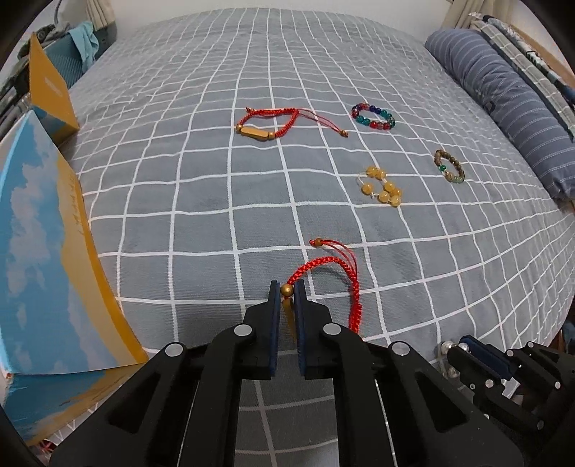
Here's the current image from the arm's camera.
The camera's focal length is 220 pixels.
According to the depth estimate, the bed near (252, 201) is 175 mm from the camera.
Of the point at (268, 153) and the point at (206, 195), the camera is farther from the point at (268, 153).
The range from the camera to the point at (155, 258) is 146 mm.
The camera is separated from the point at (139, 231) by 154 mm.
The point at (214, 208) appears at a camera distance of 171 mm.
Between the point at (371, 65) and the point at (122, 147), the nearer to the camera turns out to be the point at (122, 147).
